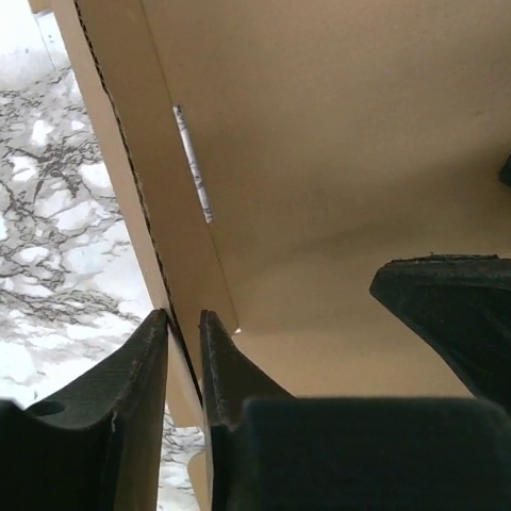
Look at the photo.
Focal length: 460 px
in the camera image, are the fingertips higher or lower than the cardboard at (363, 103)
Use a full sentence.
The fingertips are lower in the camera image.
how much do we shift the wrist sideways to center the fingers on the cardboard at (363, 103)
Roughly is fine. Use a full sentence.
To line the gripper up with the cardboard at (363, 103), it needs to move 78 mm to the right.
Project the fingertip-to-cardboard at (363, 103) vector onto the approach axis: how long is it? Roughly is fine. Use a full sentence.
Along the gripper's pointing direction, the cardboard at (363, 103) lies ahead of the fingertips by 103 mm.
